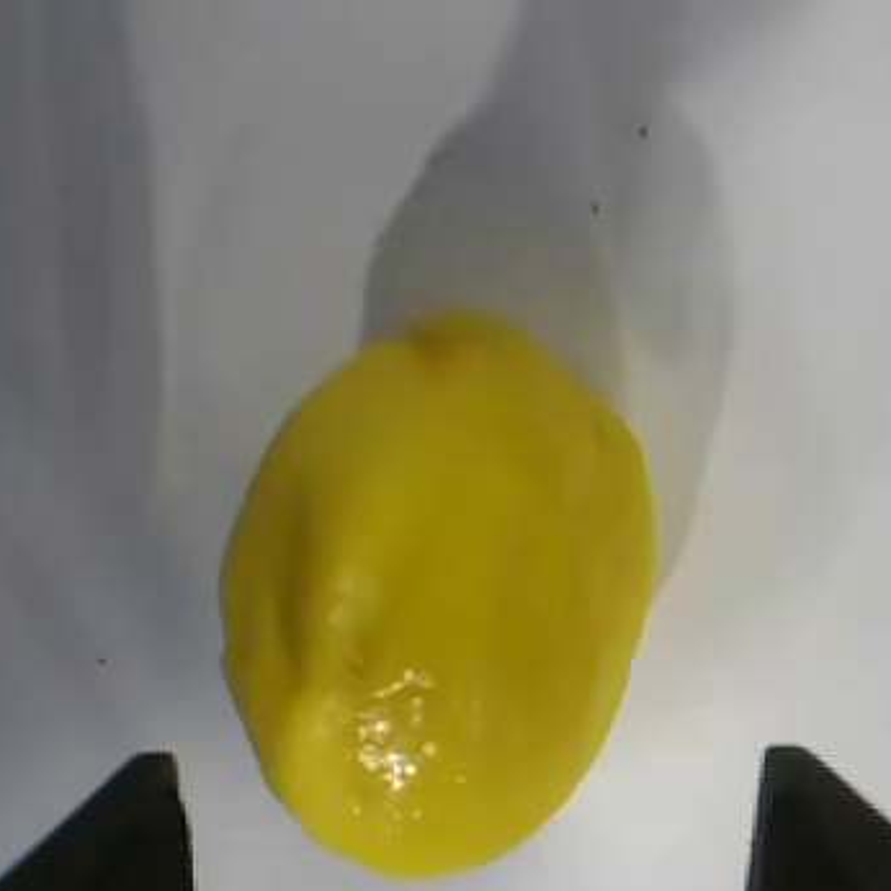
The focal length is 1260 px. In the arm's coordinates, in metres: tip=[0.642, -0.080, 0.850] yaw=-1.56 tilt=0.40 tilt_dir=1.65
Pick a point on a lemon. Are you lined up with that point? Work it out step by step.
Lemon: pixel (436, 590)
Spot straight below the gripper: (542, 706)
Gap right in the image ≈ -0.012 m
Gap up in the image ≈ 0.013 m
Image right, in the arm's axes = (cos(yaw), sin(yaw)) = (cos(-1.56), sin(-1.56)) = (0.011, -1.000)
Image up, in the arm's axes = (-sin(yaw), cos(yaw)) = (1.000, 0.011)
Move = gap right * image right + gap up * image up = -0.012 * (0.011, -1.000) + 0.013 * (1.000, 0.011) = (0.013, 0.012) m
Goal = tip + move = (0.642, -0.080) + (0.013, 0.012) = (0.655, -0.068) m
Length of the move = sqrt(0.013^2 + 0.012^2) = 0.018 m
Lined up (within 0.02 m)? 0.018 < 0.02, so yes
